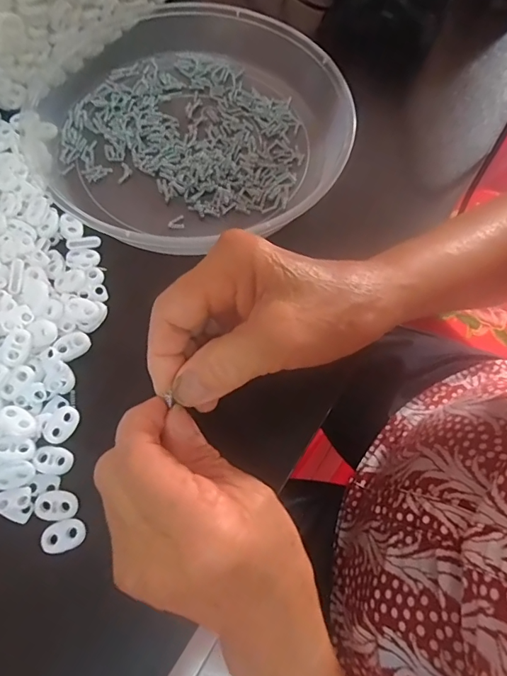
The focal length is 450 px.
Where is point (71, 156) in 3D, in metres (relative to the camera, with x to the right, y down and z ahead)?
(-0.140, -0.140, 0.344)

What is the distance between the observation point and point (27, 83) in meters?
0.346

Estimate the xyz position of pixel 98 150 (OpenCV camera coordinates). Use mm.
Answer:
(-120, -145, 347)

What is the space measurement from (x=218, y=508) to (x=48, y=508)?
13.1 centimetres

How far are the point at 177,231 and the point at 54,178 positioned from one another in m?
0.104

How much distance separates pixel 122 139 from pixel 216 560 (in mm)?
313

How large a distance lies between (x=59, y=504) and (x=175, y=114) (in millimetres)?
301

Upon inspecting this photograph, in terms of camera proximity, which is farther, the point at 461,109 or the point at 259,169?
the point at 461,109

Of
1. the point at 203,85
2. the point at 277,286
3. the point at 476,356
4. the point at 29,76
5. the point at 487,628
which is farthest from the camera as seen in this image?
the point at 476,356

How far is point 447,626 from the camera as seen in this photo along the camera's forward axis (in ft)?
0.877

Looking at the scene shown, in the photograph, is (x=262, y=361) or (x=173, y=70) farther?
(x=173, y=70)

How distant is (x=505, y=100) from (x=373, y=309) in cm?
33.2

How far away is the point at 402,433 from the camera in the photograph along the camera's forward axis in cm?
43.2

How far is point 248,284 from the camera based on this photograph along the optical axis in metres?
0.190

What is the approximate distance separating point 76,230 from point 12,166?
0.231ft

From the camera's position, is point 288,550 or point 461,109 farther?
point 461,109

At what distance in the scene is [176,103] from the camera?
1.219 feet

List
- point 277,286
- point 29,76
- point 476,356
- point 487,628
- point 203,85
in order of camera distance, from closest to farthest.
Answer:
point 277,286 → point 487,628 → point 29,76 → point 203,85 → point 476,356

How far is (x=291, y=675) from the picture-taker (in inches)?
7.63

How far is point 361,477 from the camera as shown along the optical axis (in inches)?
16.75

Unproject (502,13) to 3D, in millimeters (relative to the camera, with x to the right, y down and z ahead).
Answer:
(234, -305, 422)

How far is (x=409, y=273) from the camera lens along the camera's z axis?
21.8 cm

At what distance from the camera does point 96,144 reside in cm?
34.9
